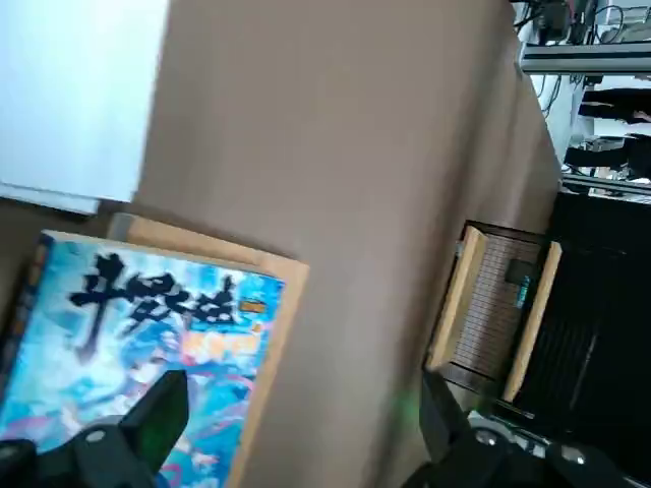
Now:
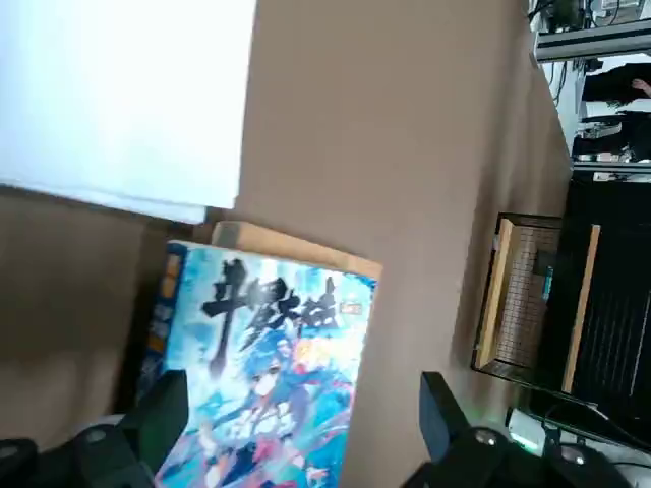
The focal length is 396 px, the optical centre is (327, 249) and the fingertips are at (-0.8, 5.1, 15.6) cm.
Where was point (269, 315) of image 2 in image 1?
[151, 308]
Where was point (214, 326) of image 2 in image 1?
[83, 315]
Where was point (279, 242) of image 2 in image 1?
[179, 238]
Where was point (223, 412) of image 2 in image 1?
[92, 396]
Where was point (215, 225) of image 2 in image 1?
[111, 216]
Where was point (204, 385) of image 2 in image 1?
[70, 370]
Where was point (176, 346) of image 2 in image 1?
[37, 332]
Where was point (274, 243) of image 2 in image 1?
[172, 239]
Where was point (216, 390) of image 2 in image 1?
[85, 375]
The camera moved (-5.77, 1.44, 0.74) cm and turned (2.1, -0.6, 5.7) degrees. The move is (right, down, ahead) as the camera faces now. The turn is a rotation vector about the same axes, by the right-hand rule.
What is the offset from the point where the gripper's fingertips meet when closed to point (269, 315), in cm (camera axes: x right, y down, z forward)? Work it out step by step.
Match in image 1: (151, 308)
Lens distortion: small
With the camera's turn undone = (151, 308) rotated by (-2.1, 0.6, -5.7) degrees = (162, 340)
Disparity in x = 162 - 269 = -107 px
Pixels from centre = 162 - 327 = -165 px
Depth = (focal length × move right - pixels from centre × move ahead) / disparity = (396 × (-5.77) - (-165) × 0.74) / (-107) = (-2284.92 - (-122.1)) / (-107) = -2162.82 / (-107) = 20.2 cm
Right of the camera = (x - centre x) × depth / focal length = (269 - 327) × 20.2 / 396 = -3.0 cm
Down from the camera = (y - centre y) × depth / focal length = (315 - 249) × 20.2 / 396 = 3.4 cm
Offset = (right, down, depth) - fingertips = (-3.0, 3.4, 20.2) - (-0.8, 5.1, 15.6) = (-2.2, -1.7, 4.6) cm
Would closing now pinch that exact spot? no
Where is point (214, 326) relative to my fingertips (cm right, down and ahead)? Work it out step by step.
Match in image 1: (83, 315)
Lens distortion: small
With the camera's turn undone = (83, 315) rotated by (-2.1, 0.6, -5.7) degrees = (95, 353)
Disparity in x = 95 - 214 = -119 px
Pixels from centre = 95 - 327 = -232 px
Depth = (focal length × move right - pixels from centre × move ahead) / disparity = (396 × (-5.77) - (-232) × 0.74) / (-119) = (-2284.92 - (-171.68)) / (-119) = -2113.24 / (-119) = 17.8 cm
Right of the camera = (x - centre x) × depth / focal length = (214 - 327) × 17.8 / 396 = -5.1 cm
Down from the camera = (y - centre y) × depth / focal length = (326 - 249) × 17.8 / 396 = 3.5 cm
Offset = (right, down, depth) - fingertips = (-5.1, 3.5, 17.8) - (-0.8, 5.1, 15.6) = (-4.3, -1.6, 2.2) cm
Would closing now pinch that exact spot? no
